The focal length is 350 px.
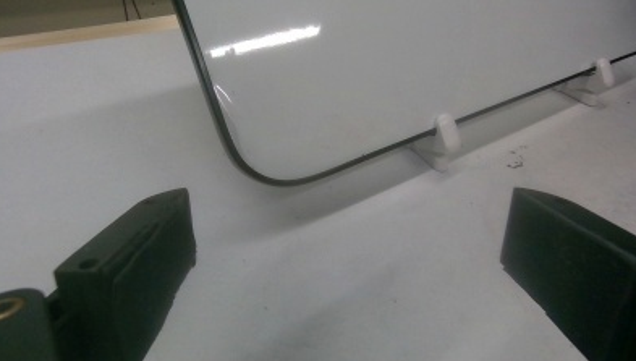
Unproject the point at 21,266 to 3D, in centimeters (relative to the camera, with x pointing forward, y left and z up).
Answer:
(16.4, 14.1, -4.1)

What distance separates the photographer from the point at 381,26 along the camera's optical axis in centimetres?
18.9

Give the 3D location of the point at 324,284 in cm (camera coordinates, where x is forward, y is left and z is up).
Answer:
(16.7, -0.3, -4.9)

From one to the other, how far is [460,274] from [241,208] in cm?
11.9

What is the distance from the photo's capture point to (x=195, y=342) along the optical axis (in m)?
0.14

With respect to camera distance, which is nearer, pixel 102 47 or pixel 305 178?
pixel 305 178

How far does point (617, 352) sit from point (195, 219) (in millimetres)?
173

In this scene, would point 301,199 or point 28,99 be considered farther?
point 28,99

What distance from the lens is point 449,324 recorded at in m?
0.16

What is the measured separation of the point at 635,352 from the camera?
0.212 ft

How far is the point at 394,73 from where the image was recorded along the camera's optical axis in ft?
0.64

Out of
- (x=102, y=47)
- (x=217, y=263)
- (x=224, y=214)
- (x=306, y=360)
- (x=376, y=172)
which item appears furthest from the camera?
(x=102, y=47)

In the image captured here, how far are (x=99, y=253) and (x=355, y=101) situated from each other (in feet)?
0.48

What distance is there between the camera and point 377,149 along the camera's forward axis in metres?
0.19

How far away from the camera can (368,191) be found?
208 mm

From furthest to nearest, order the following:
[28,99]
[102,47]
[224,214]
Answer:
1. [102,47]
2. [28,99]
3. [224,214]

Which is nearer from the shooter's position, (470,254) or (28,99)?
(470,254)

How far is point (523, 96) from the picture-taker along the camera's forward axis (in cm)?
24.1

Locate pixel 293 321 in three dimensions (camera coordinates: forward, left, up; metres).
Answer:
(0.154, 0.011, -0.062)

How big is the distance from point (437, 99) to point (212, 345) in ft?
0.57

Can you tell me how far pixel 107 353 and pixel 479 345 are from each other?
14.5 cm

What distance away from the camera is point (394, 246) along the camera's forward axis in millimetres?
183

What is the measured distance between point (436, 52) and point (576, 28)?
0.468 feet
